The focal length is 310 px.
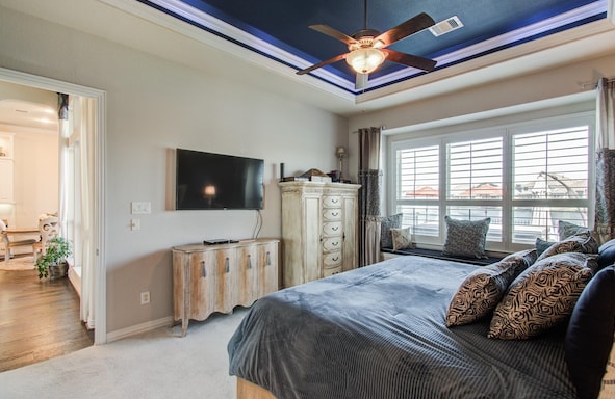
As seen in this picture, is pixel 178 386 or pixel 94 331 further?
pixel 94 331

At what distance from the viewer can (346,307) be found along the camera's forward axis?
160cm

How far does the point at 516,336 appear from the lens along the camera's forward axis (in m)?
1.21

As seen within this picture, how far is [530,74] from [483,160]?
3.62 ft

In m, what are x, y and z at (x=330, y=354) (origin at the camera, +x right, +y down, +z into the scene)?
(0.10, 0.68, 1.34)

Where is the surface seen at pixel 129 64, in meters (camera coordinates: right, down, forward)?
(-1.66, -1.26, 2.93)

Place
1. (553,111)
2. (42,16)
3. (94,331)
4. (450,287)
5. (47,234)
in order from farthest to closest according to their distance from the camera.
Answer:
(47,234) > (553,111) > (94,331) > (42,16) > (450,287)

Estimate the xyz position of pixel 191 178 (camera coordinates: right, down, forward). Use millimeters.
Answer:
(-1199, -222, 3235)

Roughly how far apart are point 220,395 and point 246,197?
212cm

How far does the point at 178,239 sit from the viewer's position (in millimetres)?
3211

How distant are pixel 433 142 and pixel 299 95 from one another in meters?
2.06

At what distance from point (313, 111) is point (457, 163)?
2173mm

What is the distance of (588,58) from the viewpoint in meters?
2.92

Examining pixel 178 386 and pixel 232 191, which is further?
pixel 232 191

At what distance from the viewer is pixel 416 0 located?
2.60 m

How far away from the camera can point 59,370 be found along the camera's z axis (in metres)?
2.32

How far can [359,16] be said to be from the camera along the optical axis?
2.82 metres

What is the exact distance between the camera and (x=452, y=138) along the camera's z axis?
14.0ft

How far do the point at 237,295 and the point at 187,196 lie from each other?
116 cm

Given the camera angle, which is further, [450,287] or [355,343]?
[450,287]

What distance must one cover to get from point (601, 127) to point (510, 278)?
2.47 metres

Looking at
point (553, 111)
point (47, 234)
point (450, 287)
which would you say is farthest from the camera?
point (47, 234)

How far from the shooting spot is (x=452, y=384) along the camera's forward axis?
102 centimetres
